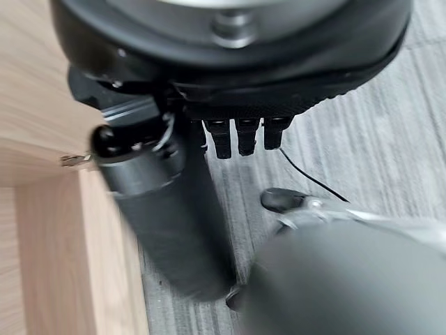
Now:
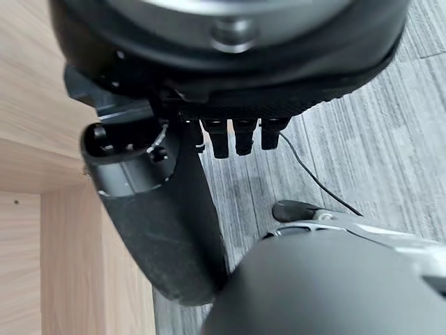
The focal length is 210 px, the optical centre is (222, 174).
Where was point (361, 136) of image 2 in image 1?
[346, 125]
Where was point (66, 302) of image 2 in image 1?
[50, 299]
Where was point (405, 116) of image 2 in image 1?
[387, 105]
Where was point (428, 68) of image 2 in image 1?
[410, 58]
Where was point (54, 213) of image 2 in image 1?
[29, 207]
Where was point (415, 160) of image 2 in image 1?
[395, 147]
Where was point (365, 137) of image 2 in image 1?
[350, 125]
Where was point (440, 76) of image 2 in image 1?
[421, 66]
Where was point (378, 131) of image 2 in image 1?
[362, 120]
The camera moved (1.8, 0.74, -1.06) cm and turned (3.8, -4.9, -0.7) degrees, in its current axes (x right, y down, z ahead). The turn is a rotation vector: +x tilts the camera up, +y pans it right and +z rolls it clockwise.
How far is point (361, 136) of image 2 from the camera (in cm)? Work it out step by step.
Match in image 1: (346, 125)
Lens distortion: small
With the camera's turn undone = (346, 125) rotated by (-3.8, 4.9, 0.7) degrees = (370, 139)
Parallax in x = 370 - 361 = 9 px, too small to triangulate
Depth ≈ 56.7 cm
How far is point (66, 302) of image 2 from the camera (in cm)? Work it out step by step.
Match in image 1: (50, 299)
Lens distortion: small
With the camera's turn undone = (50, 299) rotated by (-3.8, 4.9, 0.7) degrees = (70, 308)
Parallax in y = 308 - 302 = 6 px, too small to triangulate
Depth ≈ 48.2 cm
